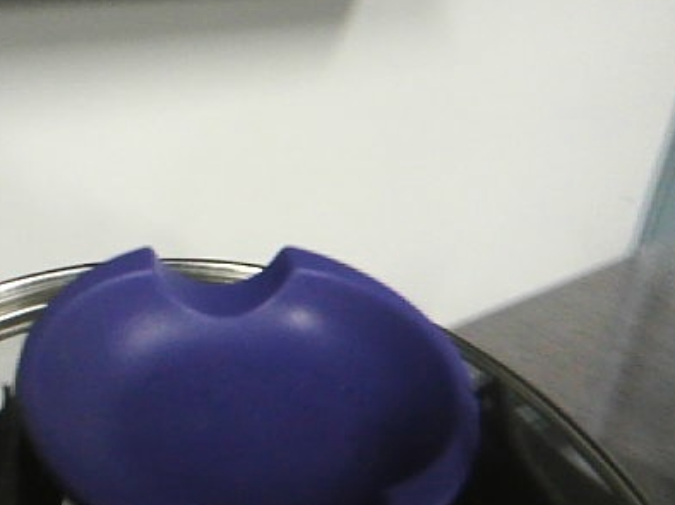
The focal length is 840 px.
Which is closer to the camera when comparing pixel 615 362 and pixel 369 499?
pixel 369 499

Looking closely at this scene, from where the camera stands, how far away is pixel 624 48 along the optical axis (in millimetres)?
653

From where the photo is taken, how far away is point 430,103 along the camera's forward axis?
0.540 meters

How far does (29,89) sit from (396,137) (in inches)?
9.63

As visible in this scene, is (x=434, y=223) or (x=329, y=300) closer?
(x=329, y=300)

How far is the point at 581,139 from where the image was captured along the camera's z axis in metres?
0.673

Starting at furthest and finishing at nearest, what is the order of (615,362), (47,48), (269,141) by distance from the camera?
1. (615,362)
2. (269,141)
3. (47,48)

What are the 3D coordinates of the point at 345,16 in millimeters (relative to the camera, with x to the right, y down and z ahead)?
(4, -130, 462)

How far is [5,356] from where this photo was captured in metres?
0.162

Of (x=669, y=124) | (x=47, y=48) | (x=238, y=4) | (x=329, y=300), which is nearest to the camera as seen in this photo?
(x=329, y=300)

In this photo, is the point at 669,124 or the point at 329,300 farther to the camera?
the point at 669,124

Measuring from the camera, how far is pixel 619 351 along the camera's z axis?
2.160ft

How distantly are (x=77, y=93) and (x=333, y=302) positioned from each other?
287mm

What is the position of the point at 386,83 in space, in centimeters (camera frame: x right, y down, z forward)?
(2.9, -10.2, 50.5)

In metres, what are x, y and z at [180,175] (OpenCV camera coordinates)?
(-0.082, -0.040, 0.433)

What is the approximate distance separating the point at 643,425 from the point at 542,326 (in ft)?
0.355

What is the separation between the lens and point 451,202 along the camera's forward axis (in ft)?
1.973

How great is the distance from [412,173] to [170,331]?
0.449 meters

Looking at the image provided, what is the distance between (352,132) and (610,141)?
0.953ft

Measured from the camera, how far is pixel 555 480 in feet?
0.302

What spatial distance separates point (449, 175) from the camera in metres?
0.586

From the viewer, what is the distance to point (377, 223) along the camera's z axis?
55.9 cm

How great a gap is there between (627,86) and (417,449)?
63.0cm
